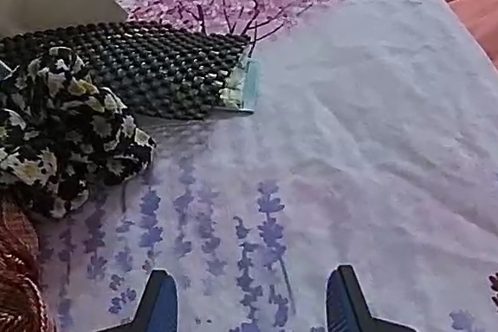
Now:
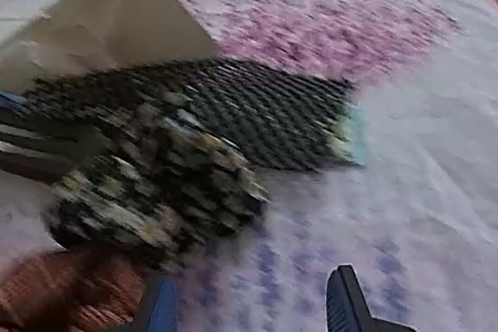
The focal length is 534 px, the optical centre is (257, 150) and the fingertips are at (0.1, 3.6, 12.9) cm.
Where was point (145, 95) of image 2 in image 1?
[36, 53]
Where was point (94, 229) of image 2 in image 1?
out of view
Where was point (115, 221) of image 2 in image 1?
out of view
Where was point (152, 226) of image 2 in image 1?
[32, 168]
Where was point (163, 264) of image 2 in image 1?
[53, 211]
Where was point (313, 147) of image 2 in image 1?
[202, 97]
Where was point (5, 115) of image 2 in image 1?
out of view
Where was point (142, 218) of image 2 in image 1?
[24, 162]
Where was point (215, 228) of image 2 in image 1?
[101, 174]
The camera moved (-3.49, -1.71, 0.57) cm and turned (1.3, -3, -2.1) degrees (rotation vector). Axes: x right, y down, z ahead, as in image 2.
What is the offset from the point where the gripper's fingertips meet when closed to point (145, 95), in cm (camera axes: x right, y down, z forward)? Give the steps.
In image 1: (36, 53)
Lens distortion: too large to triangulate
Estimated depth ≈ 24.1 cm
Right of the camera = (x - centre x) × depth / focal length = (145 - 257) × 24.1 / 534 = -5.1 cm
Down from the camera = (y - centre y) × depth / focal length = (95 - 150) × 24.1 / 534 = -2.5 cm
Offset = (right, down, depth) - fingertips = (-5.1, -2.5, 24.1) - (0.1, 3.6, 12.9) = (-5.2, -6.1, 11.2) cm
Between the fingers? no
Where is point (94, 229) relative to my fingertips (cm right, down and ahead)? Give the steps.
In image 1: out of view, so can't triangulate
Estimated depth ≈ 16.5 cm
Right of the camera ≈ -5.2 cm
Down from the camera ≈ 2.5 cm
Offset = (right, down, depth) - fingertips = (-5.2, 2.5, 16.5) - (0.1, 3.6, 12.9) = (-5.3, -1.1, 3.6) cm
Between the fingers? no
